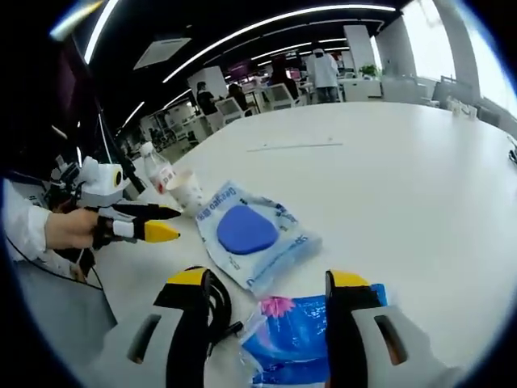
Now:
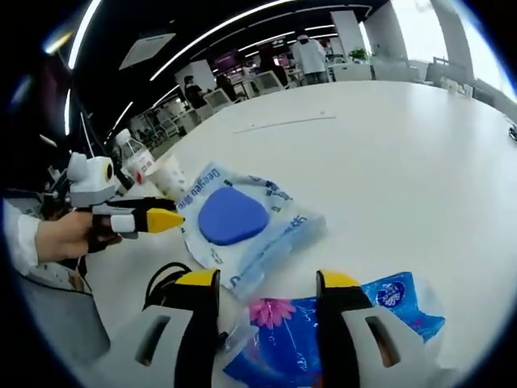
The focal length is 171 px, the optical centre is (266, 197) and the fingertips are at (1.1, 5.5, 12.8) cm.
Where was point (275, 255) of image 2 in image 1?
[282, 265]
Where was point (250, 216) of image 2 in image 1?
[261, 232]
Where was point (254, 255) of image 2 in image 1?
[265, 263]
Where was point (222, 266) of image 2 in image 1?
[239, 271]
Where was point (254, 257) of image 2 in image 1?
[265, 265]
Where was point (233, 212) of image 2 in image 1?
[249, 228]
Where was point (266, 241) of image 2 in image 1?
[275, 253]
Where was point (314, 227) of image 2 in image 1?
[313, 246]
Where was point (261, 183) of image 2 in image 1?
[272, 204]
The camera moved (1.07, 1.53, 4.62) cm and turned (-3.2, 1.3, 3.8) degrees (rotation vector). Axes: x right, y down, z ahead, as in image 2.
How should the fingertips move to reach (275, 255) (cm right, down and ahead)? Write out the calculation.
In image 1: (282, 265)
Lens distortion: small
With the camera's turn undone = (282, 265) rotated by (3.2, -1.3, -3.8) degrees = (282, 253)
Disparity in x = 282 - 275 = 7 px, too small to triangulate
Depth: about 13.6 cm
Right of the camera: about 0.8 cm
Down from the camera: about 4.8 cm
Offset = (right, down, depth) - fingertips = (0.8, 4.8, 13.6) - (1.1, 5.5, 12.8) = (-0.3, -0.7, 0.8) cm
Between the fingers? maybe
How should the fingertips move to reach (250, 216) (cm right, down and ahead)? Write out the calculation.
In image 1: (261, 232)
Lens distortion: too large to triangulate
Depth: about 18.7 cm
Right of the camera = (x - centre x) * depth / focal length = (250 - 266) * 18.7 / 171 = -1.7 cm
Down from the camera = (y - centre y) * depth / focal length = (216 - 197) * 18.7 / 171 = 2.1 cm
Offset = (right, down, depth) - fingertips = (-1.7, 2.1, 18.7) - (1.1, 5.5, 12.8) = (-2.8, -3.4, 5.9) cm
Between the fingers? no
